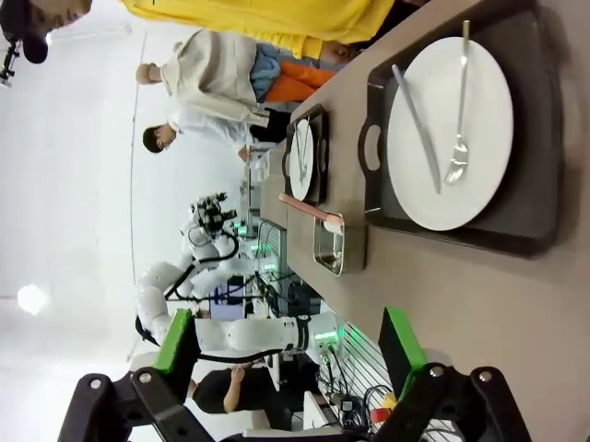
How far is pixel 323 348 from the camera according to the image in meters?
1.117

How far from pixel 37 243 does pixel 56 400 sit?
2084 millimetres

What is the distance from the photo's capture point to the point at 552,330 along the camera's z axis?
0.812ft

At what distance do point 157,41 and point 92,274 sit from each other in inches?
109.89

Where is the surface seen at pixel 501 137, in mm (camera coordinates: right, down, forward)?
(219, -94, 301)

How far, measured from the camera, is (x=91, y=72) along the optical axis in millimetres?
3033

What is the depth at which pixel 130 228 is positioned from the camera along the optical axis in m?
3.401

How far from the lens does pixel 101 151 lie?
126.17 inches

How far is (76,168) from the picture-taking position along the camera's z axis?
313.3 cm

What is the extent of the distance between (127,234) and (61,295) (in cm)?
117.2

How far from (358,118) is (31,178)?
3.929m

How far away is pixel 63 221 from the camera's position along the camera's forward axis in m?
3.148

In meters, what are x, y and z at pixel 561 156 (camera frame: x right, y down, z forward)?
(0.257, -0.067, 0.243)

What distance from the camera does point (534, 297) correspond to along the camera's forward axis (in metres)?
0.277

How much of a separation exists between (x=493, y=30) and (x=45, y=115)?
4.221m

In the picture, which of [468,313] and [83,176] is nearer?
[468,313]

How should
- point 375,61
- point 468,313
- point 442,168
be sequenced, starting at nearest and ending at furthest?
1. point 468,313
2. point 442,168
3. point 375,61

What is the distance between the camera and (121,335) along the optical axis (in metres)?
3.455

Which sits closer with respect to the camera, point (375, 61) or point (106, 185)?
point (375, 61)

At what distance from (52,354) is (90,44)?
3817mm

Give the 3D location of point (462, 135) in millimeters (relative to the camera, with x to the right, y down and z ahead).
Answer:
(207, -113, 370)

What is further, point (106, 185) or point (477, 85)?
point (106, 185)

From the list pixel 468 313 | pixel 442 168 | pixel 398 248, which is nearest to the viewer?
pixel 468 313
